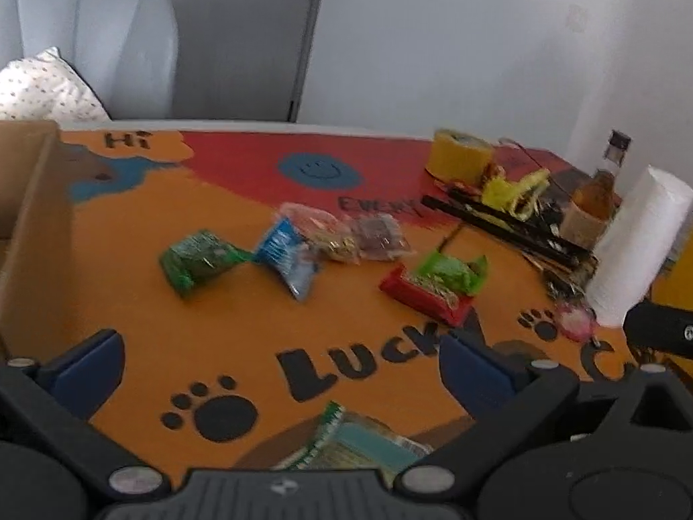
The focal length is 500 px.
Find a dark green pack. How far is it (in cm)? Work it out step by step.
Pixel: (200, 262)
Edges: (166, 278), (228, 242)
Size in the image = sqrt((228 - 166)^2 + (278 - 242)^2) = 72 px
Real size ≈ 5.2 cm
Distance = focal length * real size / size in the image = 500 * 5.2 / 72 = 36.1 cm
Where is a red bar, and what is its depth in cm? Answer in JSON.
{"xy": [423, 296], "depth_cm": 37.2}
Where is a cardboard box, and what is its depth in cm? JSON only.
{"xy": [34, 229], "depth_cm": 22.7}
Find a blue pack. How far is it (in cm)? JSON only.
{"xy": [289, 256], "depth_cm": 36.8}
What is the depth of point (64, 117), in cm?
98.1
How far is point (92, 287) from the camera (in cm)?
34.1
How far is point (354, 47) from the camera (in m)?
1.739
